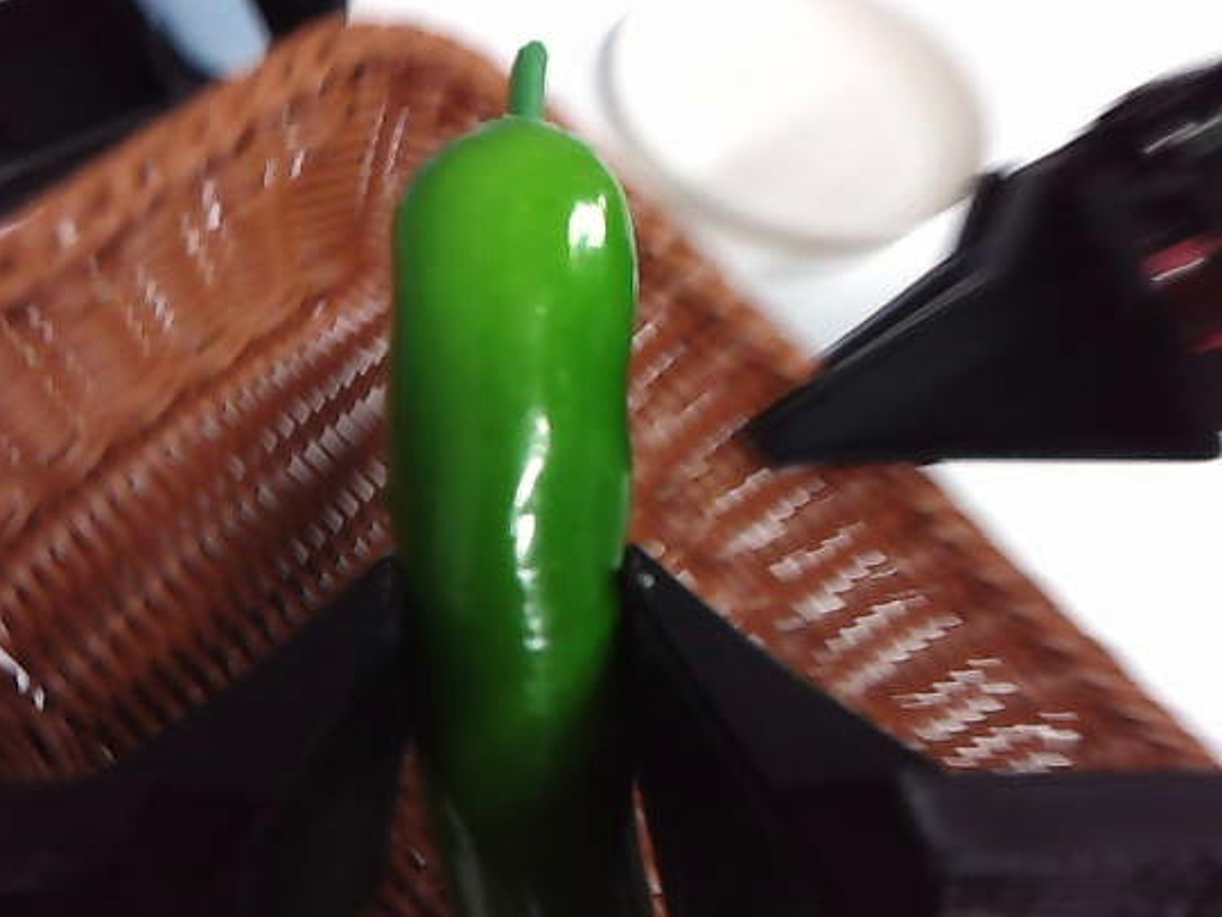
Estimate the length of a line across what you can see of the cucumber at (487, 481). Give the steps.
Actual span ≈ 2.6 cm
Edge pixels: (390, 483), (630, 479)
Apparent span = √((630 - 390)² + (483 - 479)²) = 240 px
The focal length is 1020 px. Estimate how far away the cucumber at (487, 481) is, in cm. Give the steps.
Depth = focal length × actual span / apparent span = 1020 × 2.6 / 240 = 11.1 cm
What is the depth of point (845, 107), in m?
0.553
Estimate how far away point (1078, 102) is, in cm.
59.0
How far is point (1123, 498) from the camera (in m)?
0.457
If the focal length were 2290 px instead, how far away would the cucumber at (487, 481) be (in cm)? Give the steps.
Depth = focal length × actual span / apparent span = 2290 × 2.6 / 240 = 24.8 cm
